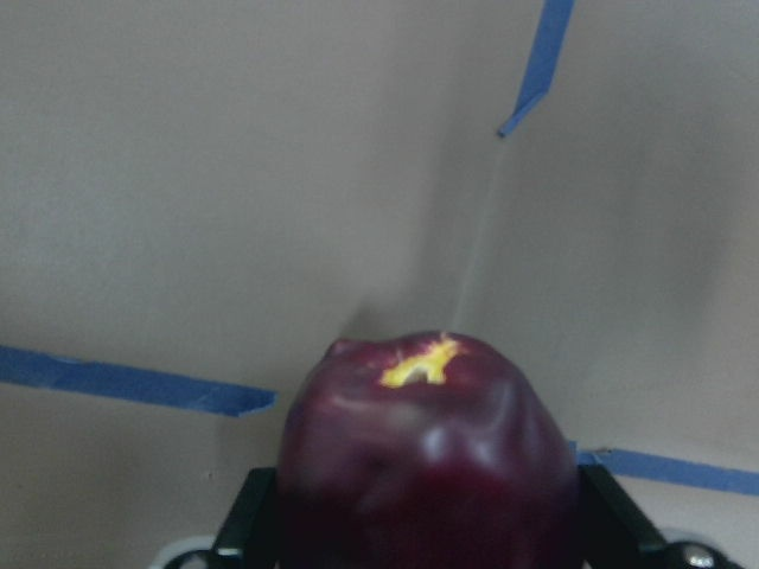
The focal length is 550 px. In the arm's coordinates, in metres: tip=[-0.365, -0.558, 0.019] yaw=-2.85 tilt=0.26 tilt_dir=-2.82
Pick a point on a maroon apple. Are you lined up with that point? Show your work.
Maroon apple: at (425, 459)
Going straight down, the gripper lands at: (425, 483)
Error right in the picture ≈ -0.005 m
Error up in the picture ≈ 0.014 m
Picture right, in the arm's axes = (cos(yaw), sin(yaw)) = (cos(-2.85), sin(-2.85)) = (-0.958, -0.287)
Picture up, in the arm's axes = (-sin(yaw), cos(yaw)) = (0.287, -0.958)
Move = error right × picture right + error up × picture up = -0.005 × (-0.958, -0.287) + 0.014 × (0.287, -0.958) = (0.009, -0.012) m
Target = tip + move = (-0.365, -0.558) + (0.009, -0.012) = (-0.356, -0.570) m
Length of the move = √(0.009² + (-0.012)²) = 0.015 m
Lined up (within 0.02 m)? 0.015 < 0.02, so yes
